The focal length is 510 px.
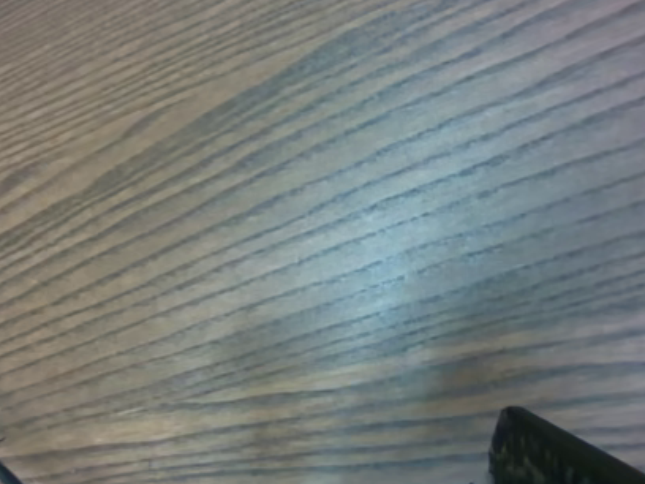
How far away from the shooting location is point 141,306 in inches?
7.90

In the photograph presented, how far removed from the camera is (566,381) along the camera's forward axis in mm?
169

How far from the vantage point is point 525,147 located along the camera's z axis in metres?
0.179

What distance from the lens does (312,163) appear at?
19.3cm

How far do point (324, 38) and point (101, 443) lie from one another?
0.184 m

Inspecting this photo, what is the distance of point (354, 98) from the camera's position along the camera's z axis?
0.633 feet

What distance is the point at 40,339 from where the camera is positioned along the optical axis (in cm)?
20.9

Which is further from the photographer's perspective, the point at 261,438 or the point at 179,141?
the point at 179,141

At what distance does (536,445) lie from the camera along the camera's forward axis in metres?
0.088

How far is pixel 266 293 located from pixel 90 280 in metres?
0.079

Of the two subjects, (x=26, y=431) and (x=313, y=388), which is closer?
(x=313, y=388)

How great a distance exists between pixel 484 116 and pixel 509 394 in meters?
0.091

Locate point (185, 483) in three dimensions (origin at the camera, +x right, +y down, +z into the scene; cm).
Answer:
(-5.2, 9.2, 18.8)

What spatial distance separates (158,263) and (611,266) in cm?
15.6

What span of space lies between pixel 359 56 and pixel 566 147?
0.077 metres

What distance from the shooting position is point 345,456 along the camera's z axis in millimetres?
179

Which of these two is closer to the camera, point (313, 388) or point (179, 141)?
point (313, 388)

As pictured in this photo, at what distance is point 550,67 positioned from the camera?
0.180m

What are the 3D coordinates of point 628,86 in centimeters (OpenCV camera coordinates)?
(9.4, -4.9, 17.5)

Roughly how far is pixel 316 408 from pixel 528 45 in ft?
0.470

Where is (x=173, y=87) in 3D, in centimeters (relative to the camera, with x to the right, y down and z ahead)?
(-6.3, -6.5, 20.9)
